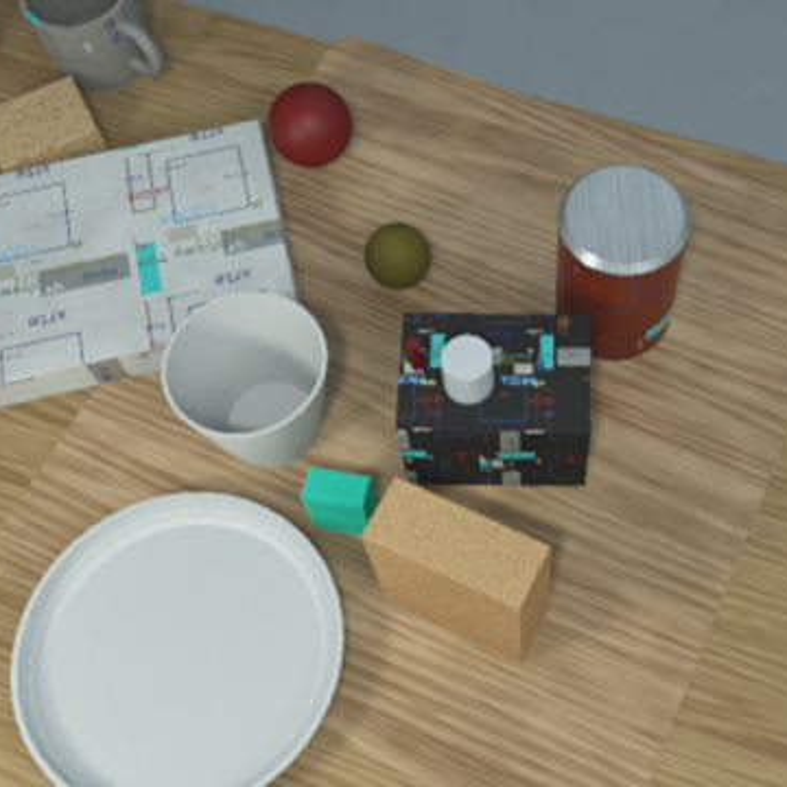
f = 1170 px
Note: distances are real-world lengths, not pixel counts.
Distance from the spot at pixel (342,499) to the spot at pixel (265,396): 11.6 centimeters
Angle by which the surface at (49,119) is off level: 0°
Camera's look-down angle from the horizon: 63°
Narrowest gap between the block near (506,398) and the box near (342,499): 2.2 centimeters
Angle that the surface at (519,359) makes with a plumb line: 90°
